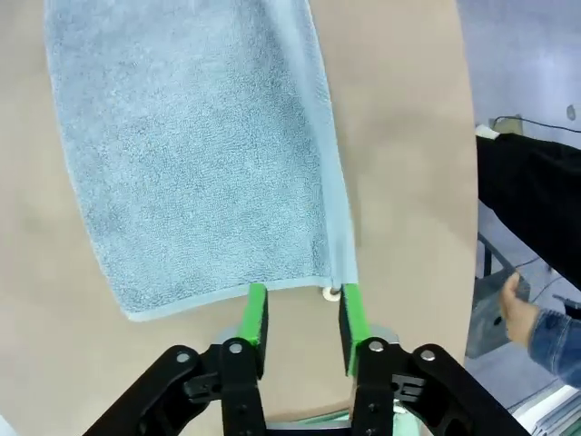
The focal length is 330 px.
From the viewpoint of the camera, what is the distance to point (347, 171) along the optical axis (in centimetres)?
20.5

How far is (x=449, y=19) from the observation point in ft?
0.57

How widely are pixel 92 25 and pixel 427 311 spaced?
12.84 inches

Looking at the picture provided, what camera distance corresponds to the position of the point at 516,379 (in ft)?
5.46

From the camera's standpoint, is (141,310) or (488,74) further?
(488,74)

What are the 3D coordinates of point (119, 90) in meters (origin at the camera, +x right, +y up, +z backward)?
(-0.107, 0.083, -0.172)

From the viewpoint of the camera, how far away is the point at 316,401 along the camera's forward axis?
27.5cm

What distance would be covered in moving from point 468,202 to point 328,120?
0.406 ft

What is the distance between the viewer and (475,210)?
0.741ft

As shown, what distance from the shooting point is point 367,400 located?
8.2 centimetres

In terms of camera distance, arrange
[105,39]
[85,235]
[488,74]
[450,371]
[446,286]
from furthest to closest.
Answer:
[488,74] > [446,286] > [85,235] > [105,39] > [450,371]

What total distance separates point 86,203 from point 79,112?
61mm

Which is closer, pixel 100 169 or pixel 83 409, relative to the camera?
pixel 100 169

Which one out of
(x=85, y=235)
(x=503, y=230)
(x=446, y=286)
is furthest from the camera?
(x=503, y=230)

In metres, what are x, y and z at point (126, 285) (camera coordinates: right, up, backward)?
(-0.120, -0.043, -0.215)

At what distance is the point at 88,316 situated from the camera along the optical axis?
0.733ft

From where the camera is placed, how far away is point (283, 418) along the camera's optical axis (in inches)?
11.04

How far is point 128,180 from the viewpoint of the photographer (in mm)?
192

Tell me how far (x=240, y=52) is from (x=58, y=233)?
0.587 feet

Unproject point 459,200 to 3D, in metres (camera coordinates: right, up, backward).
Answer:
(0.124, 0.019, -0.221)

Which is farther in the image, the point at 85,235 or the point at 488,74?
the point at 488,74

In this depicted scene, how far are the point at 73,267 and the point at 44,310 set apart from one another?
0.06 meters

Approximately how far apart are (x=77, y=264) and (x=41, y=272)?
0.04m
